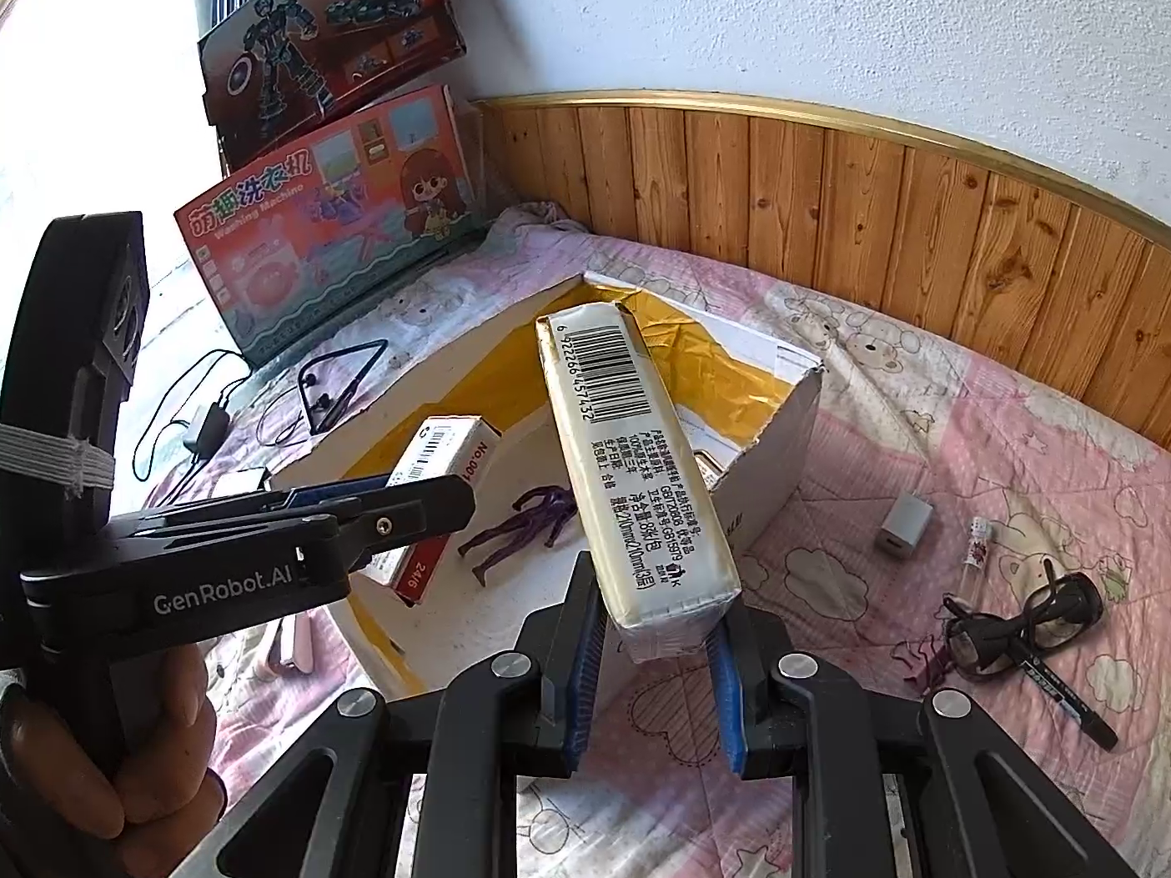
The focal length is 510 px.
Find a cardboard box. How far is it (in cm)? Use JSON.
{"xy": [770, 471], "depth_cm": 29.9}
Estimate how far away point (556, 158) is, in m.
0.709
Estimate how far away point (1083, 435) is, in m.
0.397
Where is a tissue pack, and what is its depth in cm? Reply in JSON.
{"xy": [632, 454], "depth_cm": 9.9}
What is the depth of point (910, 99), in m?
0.384
